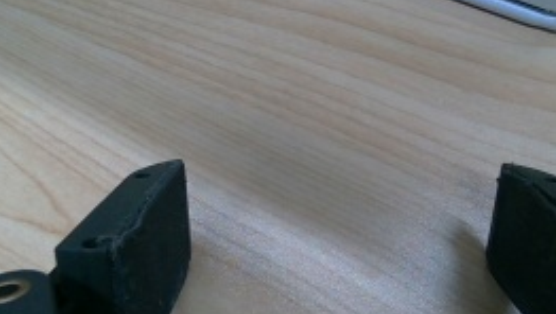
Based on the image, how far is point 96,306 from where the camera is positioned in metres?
0.063

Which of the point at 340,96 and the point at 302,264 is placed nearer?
the point at 302,264

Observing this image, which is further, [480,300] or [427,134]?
[427,134]

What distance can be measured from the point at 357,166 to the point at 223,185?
0.110ft

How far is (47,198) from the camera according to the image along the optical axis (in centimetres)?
11.4

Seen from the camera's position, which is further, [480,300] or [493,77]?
[493,77]

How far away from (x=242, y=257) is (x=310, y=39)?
2.71 inches

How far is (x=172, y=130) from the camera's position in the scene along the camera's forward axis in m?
0.123

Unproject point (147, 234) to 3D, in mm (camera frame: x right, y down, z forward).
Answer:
(-20, 12, 72)

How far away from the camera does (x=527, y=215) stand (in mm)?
78

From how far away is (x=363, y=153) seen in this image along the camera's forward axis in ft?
0.384

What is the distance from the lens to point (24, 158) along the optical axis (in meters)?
0.121

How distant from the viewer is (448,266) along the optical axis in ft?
0.332

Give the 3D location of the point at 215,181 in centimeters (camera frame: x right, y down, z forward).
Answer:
(-1.5, 0.6, 11.5)

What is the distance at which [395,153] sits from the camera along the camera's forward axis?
0.117 metres

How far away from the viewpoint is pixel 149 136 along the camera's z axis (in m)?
0.122

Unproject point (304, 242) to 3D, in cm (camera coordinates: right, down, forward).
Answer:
(0.6, 2.0, 10.6)

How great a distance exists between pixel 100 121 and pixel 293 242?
0.061 metres

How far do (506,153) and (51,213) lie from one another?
113mm

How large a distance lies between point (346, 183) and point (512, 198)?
40 mm

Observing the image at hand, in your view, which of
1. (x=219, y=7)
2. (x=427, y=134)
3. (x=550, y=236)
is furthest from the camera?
(x=219, y=7)

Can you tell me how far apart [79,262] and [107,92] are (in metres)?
0.078

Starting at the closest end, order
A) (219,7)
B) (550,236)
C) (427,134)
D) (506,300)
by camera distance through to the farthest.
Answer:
(550,236) → (506,300) → (427,134) → (219,7)
